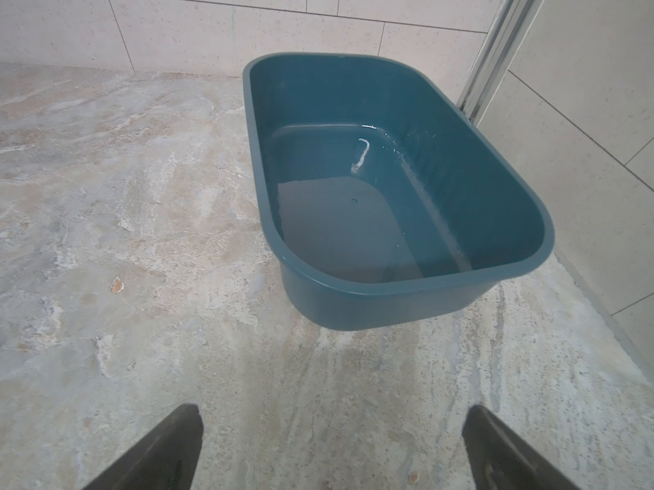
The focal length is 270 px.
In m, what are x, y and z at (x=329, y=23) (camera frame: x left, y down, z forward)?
(-0.003, -0.264, 0.361)

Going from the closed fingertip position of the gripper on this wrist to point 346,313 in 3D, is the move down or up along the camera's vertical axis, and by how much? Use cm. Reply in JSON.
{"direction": "up", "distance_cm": 1.9}

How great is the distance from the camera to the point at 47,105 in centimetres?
29.9

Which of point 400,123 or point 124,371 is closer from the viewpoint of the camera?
point 124,371

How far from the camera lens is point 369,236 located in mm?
225

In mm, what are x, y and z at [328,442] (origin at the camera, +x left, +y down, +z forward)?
(-1, 94, 136)

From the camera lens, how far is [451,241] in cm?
22.9

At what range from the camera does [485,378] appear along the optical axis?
164mm

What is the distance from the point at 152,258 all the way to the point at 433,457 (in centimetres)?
20.7

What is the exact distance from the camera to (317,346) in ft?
0.545

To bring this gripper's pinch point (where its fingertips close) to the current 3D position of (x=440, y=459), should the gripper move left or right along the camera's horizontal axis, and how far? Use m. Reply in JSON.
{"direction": "right", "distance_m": 0.057}

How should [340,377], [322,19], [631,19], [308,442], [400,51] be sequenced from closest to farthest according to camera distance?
[308,442] < [340,377] < [631,19] < [322,19] < [400,51]

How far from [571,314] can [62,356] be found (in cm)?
33.0

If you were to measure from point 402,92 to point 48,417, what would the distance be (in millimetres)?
349

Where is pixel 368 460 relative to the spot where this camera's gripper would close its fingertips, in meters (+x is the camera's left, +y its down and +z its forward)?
(-0.019, 0.047, 0.040)

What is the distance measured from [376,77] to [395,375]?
0.886ft

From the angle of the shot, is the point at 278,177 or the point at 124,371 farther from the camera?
the point at 278,177

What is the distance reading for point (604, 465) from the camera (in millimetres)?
142

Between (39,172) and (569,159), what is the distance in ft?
1.688

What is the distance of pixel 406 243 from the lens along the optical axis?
0.739ft

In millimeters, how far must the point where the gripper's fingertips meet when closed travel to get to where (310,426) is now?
59

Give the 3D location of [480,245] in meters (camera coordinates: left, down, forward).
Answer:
(-0.116, 0.001, 0.205)

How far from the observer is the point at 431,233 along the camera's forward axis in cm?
23.5

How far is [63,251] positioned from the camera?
191mm

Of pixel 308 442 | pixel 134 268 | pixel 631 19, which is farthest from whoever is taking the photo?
pixel 631 19

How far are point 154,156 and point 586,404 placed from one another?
1.221 feet

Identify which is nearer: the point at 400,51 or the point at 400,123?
the point at 400,123
